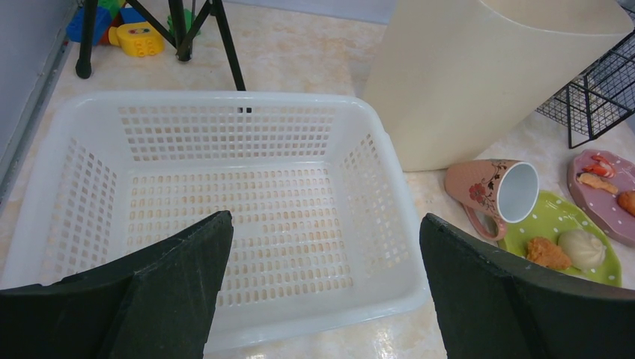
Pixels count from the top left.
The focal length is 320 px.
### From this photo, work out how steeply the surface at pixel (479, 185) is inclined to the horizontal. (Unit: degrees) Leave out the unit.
87

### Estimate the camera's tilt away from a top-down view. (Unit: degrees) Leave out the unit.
33

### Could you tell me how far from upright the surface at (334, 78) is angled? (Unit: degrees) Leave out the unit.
90

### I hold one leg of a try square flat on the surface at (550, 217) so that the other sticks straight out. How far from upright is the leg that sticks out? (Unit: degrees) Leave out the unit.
2

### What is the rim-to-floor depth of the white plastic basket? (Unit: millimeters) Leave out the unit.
103

